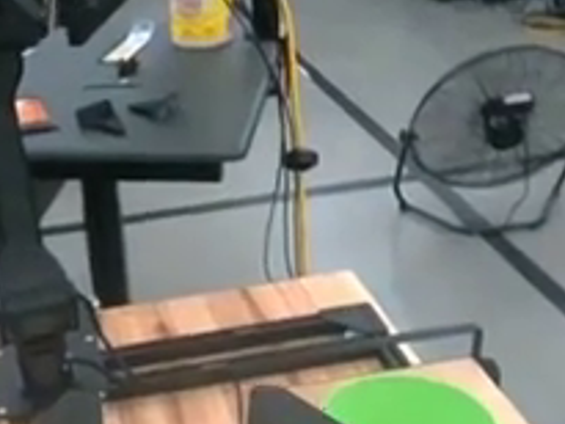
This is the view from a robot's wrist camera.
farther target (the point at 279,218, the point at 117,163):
the point at 279,218
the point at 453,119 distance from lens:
9.6 feet
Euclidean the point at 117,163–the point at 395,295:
5.2 feet
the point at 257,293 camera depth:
3.7 feet
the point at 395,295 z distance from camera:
8.6 feet
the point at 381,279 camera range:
8.9 feet
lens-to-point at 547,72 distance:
9.4 feet
